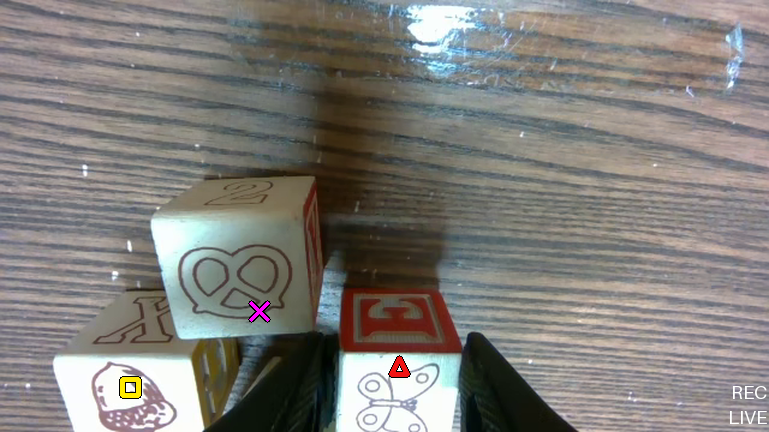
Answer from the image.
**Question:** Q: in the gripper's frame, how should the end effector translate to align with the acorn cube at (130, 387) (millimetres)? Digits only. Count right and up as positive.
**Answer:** [-58, -2]

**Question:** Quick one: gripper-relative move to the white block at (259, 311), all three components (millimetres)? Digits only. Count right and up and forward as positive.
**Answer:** [-26, 17, -4]

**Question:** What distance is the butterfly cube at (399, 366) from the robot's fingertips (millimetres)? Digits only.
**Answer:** 10

